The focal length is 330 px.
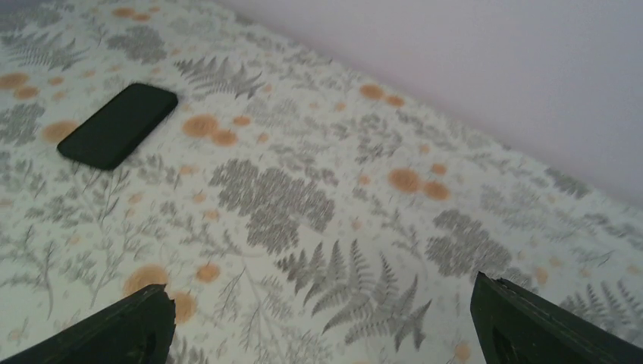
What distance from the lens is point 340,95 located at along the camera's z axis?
1.669 ft

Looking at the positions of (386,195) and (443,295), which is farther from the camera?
(386,195)

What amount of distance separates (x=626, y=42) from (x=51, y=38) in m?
0.80

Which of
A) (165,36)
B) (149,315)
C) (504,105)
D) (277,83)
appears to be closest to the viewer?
(149,315)

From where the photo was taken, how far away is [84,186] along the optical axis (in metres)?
0.36

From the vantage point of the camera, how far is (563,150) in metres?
0.43

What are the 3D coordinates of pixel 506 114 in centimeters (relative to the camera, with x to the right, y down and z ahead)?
(25.5, -9.8, 45.1)

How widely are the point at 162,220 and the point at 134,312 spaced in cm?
29.8

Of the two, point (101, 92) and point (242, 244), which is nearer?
point (242, 244)

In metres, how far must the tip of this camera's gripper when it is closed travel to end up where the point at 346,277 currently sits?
0.24

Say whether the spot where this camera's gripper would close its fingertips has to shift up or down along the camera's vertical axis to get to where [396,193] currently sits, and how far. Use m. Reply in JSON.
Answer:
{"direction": "up", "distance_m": 0.023}

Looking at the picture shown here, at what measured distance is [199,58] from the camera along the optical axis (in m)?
0.54

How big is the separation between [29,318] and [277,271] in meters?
0.21

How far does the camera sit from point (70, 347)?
61mm

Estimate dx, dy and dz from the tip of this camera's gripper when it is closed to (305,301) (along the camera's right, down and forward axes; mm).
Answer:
(-18, 76, 212)

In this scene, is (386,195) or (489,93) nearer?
(386,195)

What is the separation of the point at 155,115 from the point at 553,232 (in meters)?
0.52

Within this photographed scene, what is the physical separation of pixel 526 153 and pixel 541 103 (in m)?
0.08

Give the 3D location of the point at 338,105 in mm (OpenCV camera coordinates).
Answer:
(24, -121, 492)

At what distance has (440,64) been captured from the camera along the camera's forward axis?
464 mm

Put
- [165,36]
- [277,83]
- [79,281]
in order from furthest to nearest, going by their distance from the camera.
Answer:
[165,36] > [277,83] > [79,281]

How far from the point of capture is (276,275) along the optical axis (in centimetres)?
32.1

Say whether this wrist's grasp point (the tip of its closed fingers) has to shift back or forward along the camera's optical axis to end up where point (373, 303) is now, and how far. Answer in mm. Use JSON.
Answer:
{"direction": "forward", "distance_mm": 216}

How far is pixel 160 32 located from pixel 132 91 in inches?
7.45

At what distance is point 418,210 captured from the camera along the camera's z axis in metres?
0.39

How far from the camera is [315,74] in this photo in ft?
1.76

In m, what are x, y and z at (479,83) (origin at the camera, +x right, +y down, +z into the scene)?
(0.216, -0.140, 0.446)
